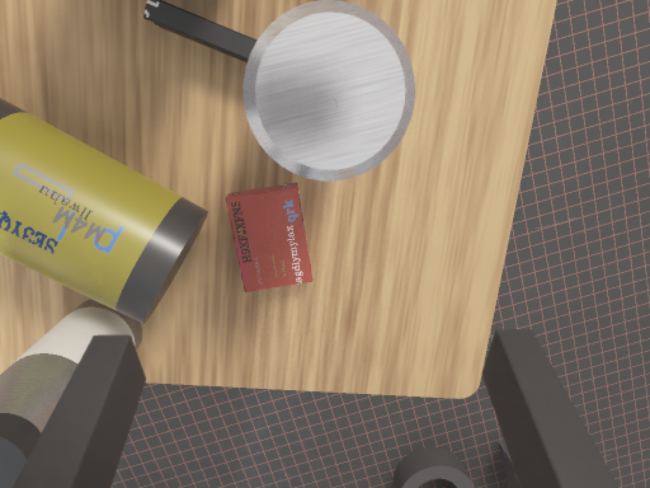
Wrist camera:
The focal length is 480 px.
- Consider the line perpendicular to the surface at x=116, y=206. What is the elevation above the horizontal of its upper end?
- Approx. 48 deg
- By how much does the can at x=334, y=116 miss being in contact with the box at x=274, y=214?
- Approx. 2 cm
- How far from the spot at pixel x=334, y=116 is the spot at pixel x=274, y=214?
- Approx. 13 cm
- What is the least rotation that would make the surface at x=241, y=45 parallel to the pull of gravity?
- Approx. 90 deg
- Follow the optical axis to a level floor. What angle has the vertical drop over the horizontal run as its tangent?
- Approx. 74 deg
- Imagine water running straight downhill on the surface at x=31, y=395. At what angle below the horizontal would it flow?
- Approx. 68 deg
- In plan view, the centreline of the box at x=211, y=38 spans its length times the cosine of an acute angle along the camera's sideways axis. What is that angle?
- Approx. 21 deg
